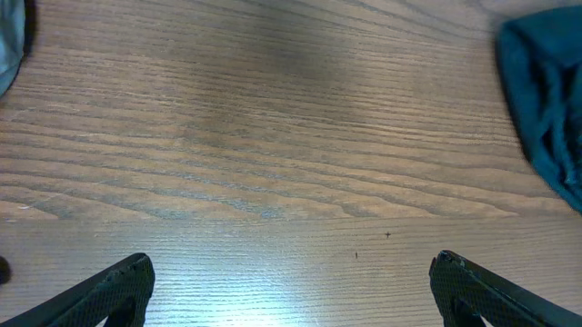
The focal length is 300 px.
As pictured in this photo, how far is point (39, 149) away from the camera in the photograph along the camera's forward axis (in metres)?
0.23

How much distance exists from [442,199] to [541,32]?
230mm

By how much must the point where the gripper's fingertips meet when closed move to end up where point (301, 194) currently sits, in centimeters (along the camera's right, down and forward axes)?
(0.9, -0.5, 18.3)

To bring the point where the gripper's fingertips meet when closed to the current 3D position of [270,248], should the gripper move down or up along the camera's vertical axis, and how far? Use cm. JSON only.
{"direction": "down", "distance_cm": 4.3}

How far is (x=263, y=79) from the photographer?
279 mm

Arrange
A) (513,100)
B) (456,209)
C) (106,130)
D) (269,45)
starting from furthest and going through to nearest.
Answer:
(513,100) → (456,209) → (269,45) → (106,130)

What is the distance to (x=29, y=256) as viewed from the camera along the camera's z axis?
0.23 meters

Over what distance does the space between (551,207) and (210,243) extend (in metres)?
0.38

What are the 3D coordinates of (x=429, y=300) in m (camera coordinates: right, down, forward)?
(0.139, 0.139, 0.298)

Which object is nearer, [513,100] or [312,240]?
[312,240]

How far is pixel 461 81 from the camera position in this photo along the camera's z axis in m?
0.33

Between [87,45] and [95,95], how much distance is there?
44 mm

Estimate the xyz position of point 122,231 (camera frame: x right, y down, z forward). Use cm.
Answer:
(-14.2, 5.6, 24.3)

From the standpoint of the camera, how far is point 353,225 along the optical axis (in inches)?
11.28

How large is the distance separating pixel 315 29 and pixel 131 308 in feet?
0.93

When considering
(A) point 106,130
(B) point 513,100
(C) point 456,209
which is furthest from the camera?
(B) point 513,100

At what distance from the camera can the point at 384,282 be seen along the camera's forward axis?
289mm

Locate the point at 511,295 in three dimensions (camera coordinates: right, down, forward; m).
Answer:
(0.051, 0.031, 0.068)

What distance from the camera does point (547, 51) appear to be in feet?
1.09

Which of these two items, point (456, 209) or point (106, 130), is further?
point (456, 209)

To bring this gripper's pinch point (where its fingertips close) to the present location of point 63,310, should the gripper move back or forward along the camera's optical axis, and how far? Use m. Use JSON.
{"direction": "back", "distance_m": 0.035}

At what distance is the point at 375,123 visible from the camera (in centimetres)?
30.0

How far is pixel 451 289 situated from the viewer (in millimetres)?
84

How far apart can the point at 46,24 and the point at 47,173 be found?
0.405 feet

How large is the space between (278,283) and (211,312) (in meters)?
0.06

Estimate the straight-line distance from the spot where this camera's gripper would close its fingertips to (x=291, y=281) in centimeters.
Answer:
19.0

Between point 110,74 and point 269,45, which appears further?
point 269,45
